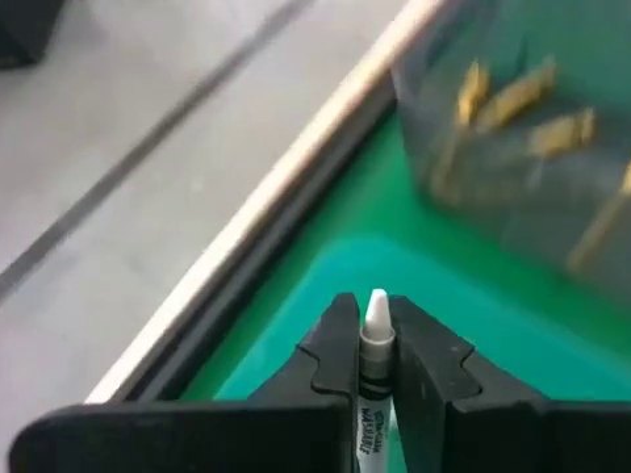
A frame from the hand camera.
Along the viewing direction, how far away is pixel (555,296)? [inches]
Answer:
8 inches.
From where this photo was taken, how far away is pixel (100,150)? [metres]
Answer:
1.57 metres.
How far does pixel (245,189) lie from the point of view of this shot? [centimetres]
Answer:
135 centimetres.
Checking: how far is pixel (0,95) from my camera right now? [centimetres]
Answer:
183 centimetres.
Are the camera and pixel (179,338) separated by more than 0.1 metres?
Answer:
Yes.
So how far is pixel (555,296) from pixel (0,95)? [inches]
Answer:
89 inches.
